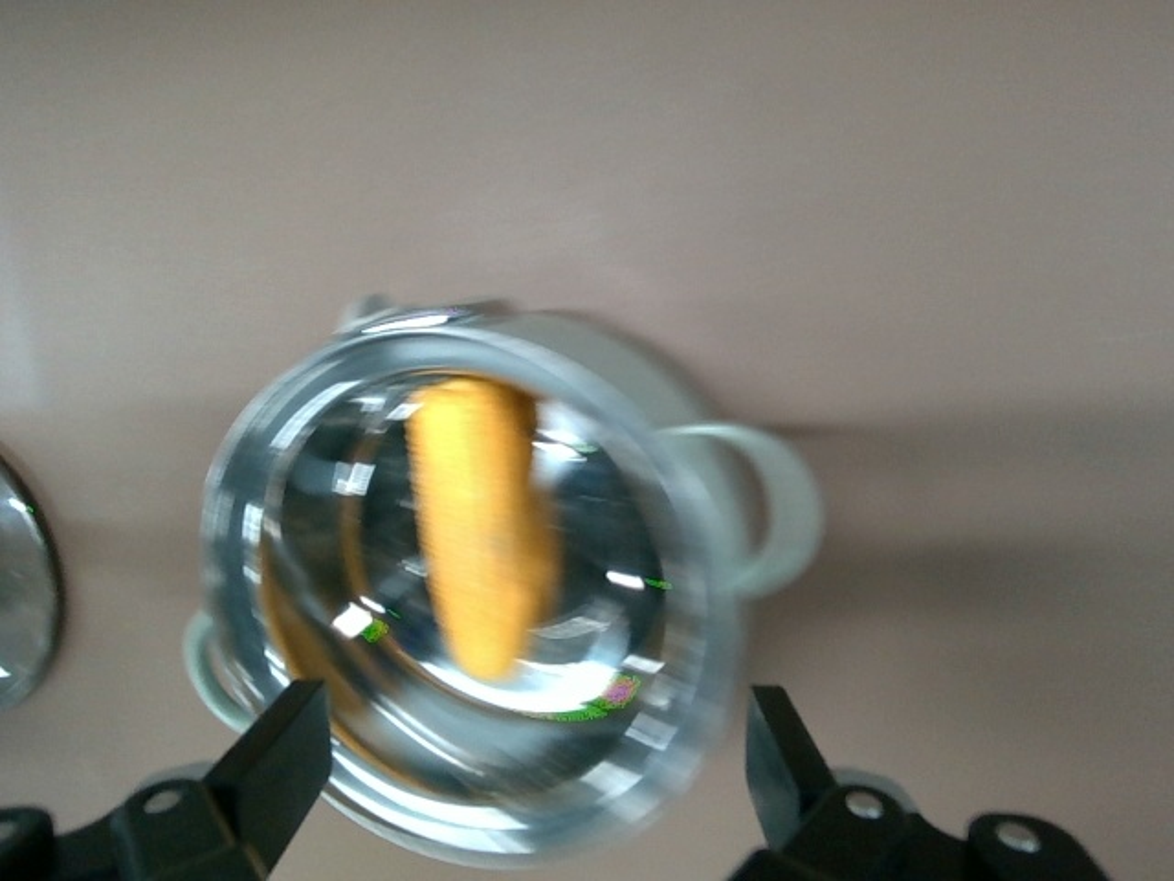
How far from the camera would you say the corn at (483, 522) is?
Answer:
32.6 cm
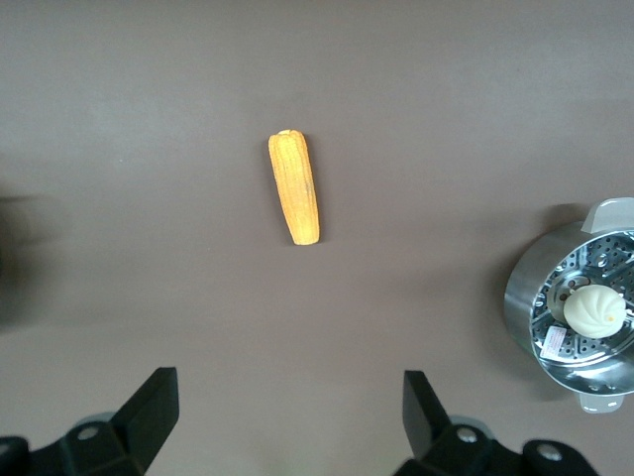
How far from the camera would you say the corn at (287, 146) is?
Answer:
49.2 cm
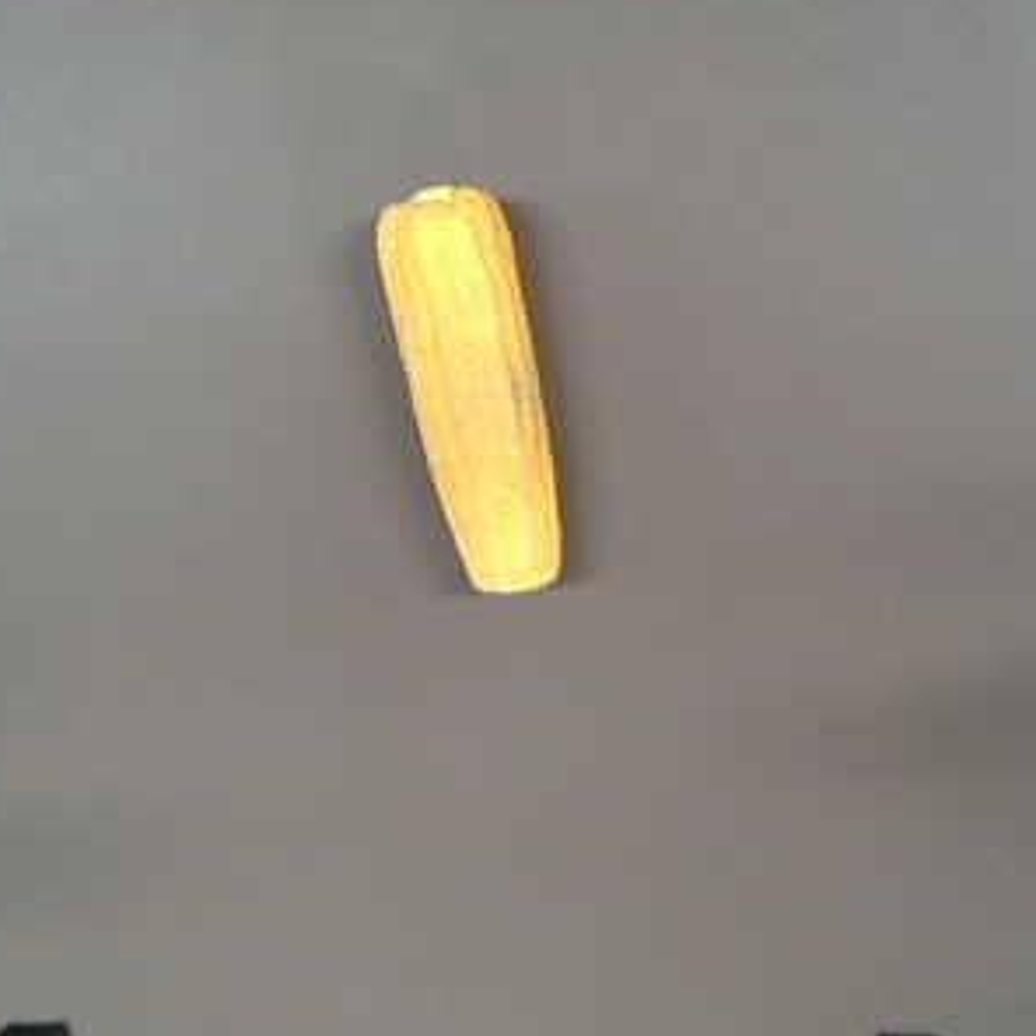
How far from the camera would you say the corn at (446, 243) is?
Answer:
49.0 cm
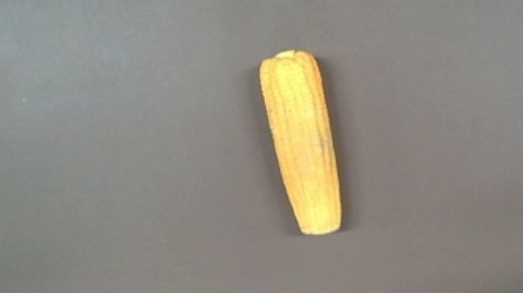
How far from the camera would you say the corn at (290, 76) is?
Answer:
49.2 cm
